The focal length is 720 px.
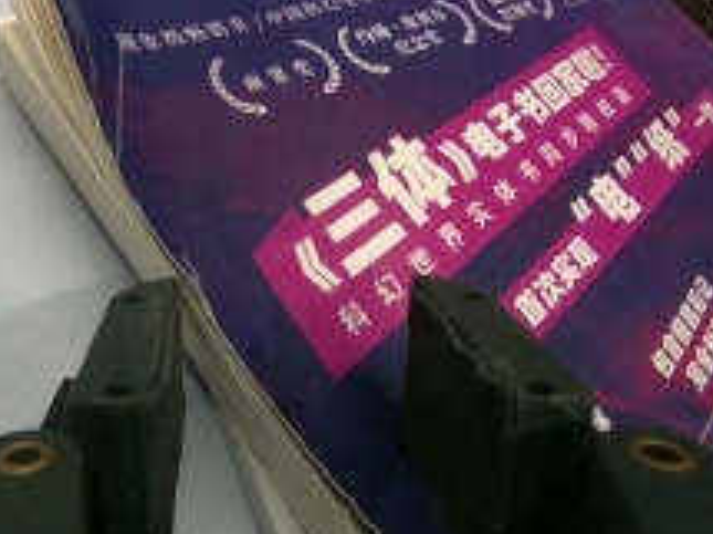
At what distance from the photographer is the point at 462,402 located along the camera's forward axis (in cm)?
8.1

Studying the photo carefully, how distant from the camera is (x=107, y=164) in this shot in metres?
0.111

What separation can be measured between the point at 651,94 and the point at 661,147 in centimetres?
1.8

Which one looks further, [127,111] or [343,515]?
[127,111]

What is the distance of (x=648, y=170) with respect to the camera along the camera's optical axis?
0.178 metres

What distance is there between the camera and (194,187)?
118 millimetres

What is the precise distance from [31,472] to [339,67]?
0.360ft

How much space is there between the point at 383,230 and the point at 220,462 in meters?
0.046

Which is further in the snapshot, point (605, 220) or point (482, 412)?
point (605, 220)

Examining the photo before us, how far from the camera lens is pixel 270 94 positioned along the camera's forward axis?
12.9 centimetres

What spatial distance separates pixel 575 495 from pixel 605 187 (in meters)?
0.106

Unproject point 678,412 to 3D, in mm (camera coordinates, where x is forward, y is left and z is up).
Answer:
(133, -54, -25)

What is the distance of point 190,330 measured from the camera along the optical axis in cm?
10.8

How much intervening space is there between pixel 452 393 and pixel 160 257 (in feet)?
0.169

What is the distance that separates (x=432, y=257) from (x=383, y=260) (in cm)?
1.2

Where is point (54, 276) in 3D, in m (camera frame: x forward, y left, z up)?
(0.114, 0.050, -0.002)

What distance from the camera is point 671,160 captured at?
18.4cm

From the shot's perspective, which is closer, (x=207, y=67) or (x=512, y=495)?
(x=512, y=495)

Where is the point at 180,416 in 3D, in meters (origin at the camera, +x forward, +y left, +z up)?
(0.090, 0.023, -0.019)

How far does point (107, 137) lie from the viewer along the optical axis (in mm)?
112

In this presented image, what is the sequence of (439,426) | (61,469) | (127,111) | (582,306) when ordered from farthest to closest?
(582,306)
(127,111)
(439,426)
(61,469)

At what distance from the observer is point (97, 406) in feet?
0.209

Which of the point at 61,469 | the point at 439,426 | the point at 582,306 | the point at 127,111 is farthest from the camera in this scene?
the point at 582,306
